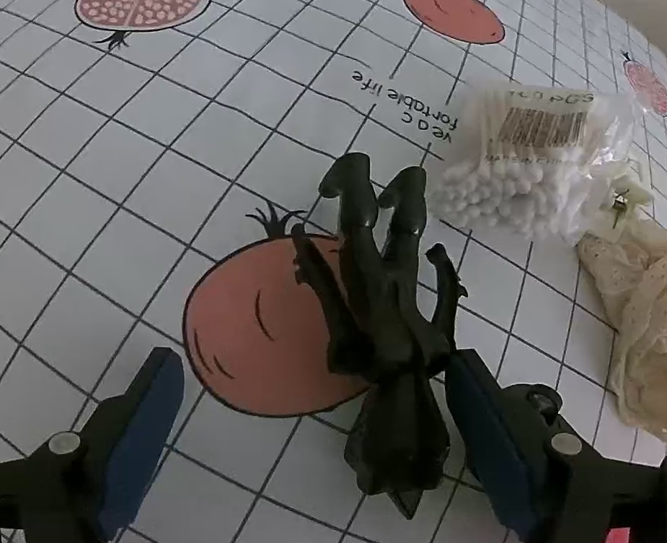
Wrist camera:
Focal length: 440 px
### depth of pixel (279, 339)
Close to 14 cm.

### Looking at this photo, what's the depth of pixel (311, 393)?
Around 14 cm.

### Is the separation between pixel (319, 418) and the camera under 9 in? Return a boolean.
True

